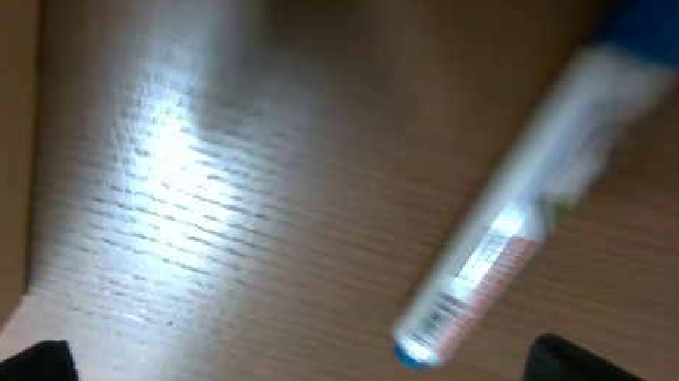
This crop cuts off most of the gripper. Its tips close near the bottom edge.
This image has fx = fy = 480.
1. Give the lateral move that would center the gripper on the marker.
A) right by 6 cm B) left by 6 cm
A)
